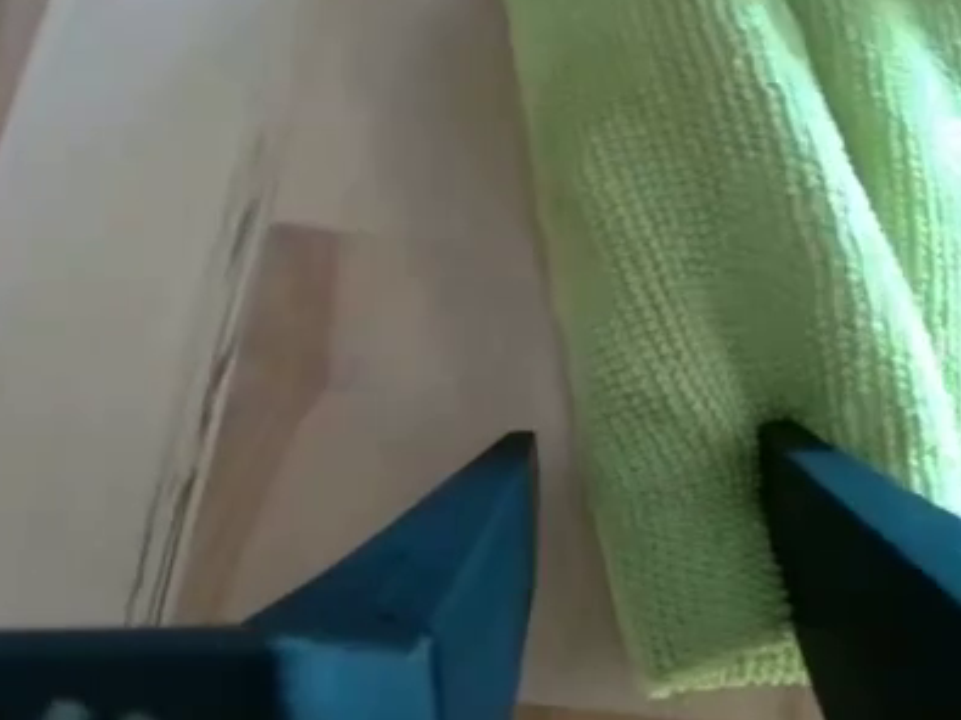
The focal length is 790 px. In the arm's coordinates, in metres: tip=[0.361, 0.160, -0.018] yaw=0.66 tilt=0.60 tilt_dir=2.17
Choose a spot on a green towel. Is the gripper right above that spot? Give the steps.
Green towel: pixel (872, 254)
Where the gripper would land: (662, 462)
Gap right in the picture: about 0.025 m
Gap up in the picture: about 0.025 m
Picture right, in the arm's axes = (cos(yaw), sin(yaw)) = (cos(0.66), sin(0.66)) = (0.790, 0.613)
Picture up, in the arm's axes = (-sin(yaw), cos(yaw)) = (-0.613, 0.790)
Move = gap right * picture right + gap up * picture up = 0.025 * (0.790, 0.613) + 0.025 * (-0.613, 0.790) = (0.004, 0.035) m
Goal = tip + move = (0.361, 0.160) + (0.004, 0.035) = (0.365, 0.195) m
Length of the move = sqrt(0.004^2 + 0.035^2) = 0.035 m
Lined up (within 0.02 m)? 0.035 >= 0.02, so no
